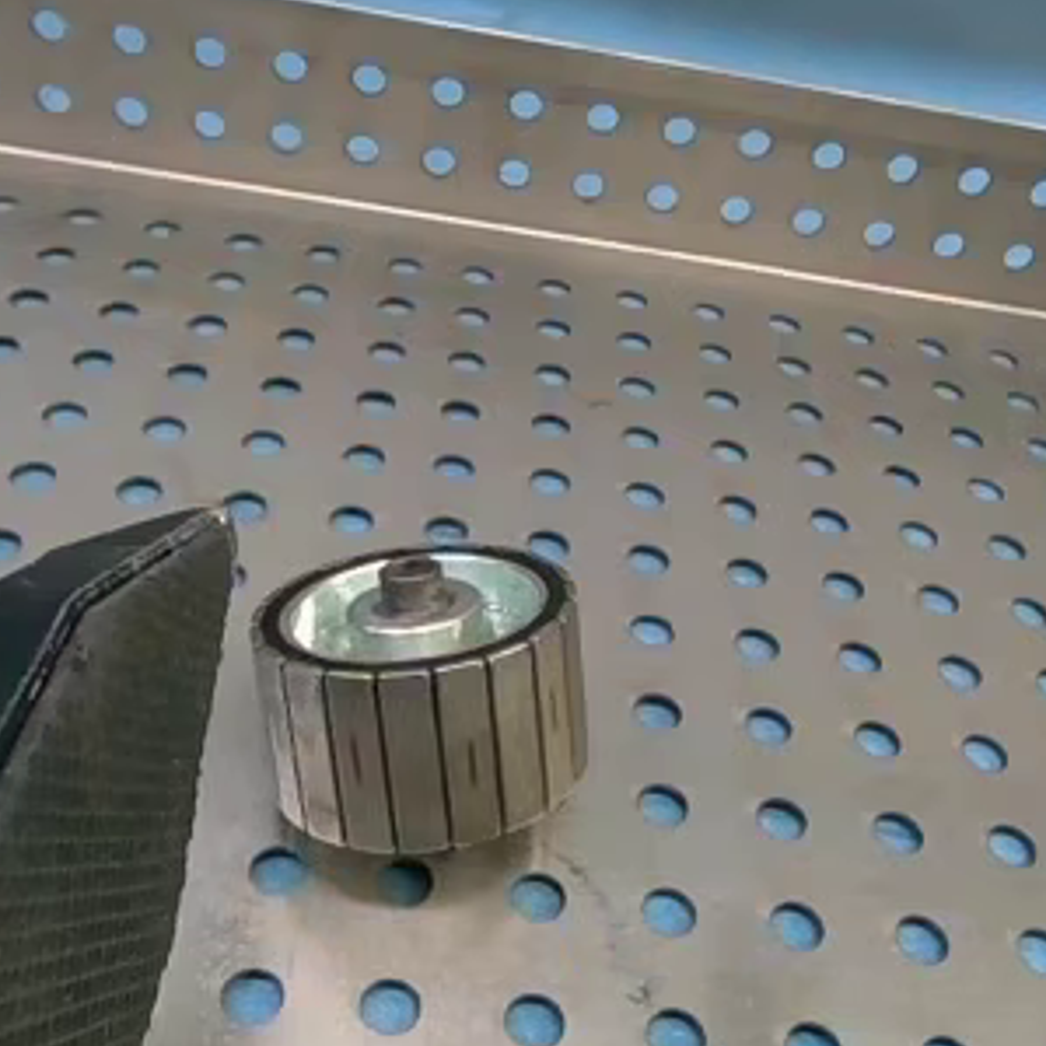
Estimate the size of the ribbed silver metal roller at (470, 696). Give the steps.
Real size ~ 3.4 cm
Endpoints: (267, 715), (581, 686)
Size in pixels = sqrt((581 - 267)**2 + (715 - 686)**2) = 315 px
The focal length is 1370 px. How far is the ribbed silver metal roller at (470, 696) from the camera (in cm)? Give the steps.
Distance = focal length * real size / size in pixels = 1370 * 3.4 / 315 = 14.8 cm
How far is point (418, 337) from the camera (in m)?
0.24
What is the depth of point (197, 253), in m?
0.25
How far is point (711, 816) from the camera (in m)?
0.17
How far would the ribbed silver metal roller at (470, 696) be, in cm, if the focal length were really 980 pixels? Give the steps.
Distance = focal length * real size / size in pixels = 980 * 3.4 / 315 = 10.6 cm
